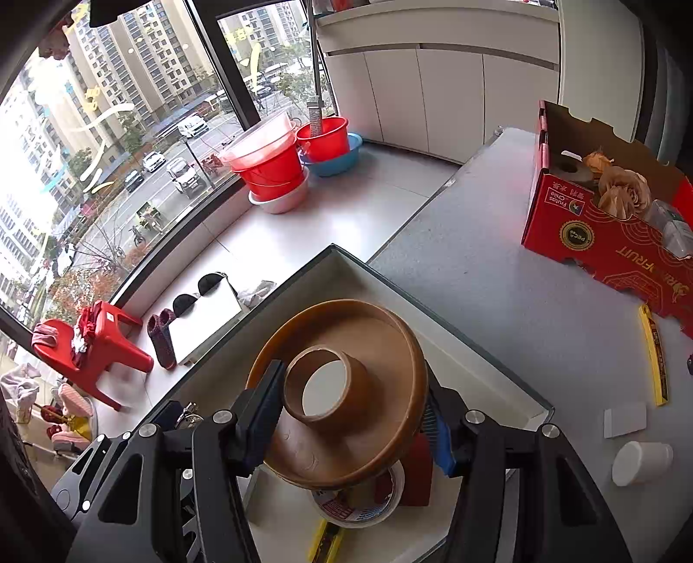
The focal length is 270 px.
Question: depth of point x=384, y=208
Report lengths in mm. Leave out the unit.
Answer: 1089

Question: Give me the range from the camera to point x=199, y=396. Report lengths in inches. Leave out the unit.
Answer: 7.7

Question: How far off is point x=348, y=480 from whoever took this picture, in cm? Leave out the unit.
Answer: 7.2

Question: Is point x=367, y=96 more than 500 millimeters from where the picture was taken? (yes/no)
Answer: yes

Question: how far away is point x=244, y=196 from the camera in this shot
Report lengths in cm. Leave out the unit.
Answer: 129.6

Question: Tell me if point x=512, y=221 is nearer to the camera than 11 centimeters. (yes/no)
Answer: no

